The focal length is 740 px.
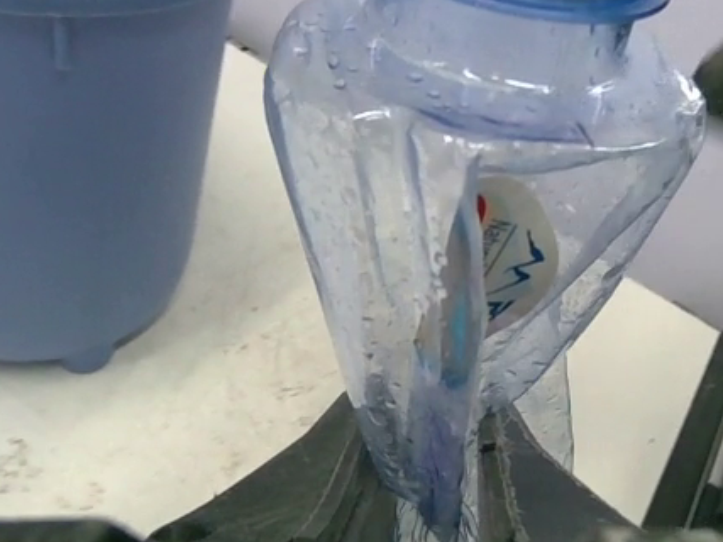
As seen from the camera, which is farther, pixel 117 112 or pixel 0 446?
pixel 0 446

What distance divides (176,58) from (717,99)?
29.3 centimetres

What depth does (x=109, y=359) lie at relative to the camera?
530mm

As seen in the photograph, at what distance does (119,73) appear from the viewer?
36.7 centimetres

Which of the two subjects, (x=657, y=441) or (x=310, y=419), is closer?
(x=310, y=419)

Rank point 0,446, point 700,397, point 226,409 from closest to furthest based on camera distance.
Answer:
point 0,446 < point 226,409 < point 700,397

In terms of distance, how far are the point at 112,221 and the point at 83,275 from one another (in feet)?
0.138

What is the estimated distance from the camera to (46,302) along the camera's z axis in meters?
0.454

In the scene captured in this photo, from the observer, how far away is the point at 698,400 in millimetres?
620

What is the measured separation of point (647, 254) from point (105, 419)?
1.824ft

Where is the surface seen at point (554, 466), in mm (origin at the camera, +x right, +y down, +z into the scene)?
(26, 26, 93)

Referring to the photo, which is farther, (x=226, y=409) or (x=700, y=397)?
(x=700, y=397)

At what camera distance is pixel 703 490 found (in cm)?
54.0

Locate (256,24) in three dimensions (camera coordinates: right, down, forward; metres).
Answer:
(-0.124, -0.301, 0.941)

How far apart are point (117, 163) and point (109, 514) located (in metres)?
0.204

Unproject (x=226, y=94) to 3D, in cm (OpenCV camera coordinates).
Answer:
(-14.0, -18.8, 82.2)

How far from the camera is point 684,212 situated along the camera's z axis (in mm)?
721

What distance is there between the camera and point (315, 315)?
1.982 feet

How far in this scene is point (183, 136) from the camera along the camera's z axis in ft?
1.433

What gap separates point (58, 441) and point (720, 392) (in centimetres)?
54.2

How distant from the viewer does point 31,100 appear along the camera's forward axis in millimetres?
354

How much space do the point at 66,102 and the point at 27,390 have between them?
0.222 metres

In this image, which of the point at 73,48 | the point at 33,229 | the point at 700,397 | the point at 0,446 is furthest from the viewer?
the point at 700,397
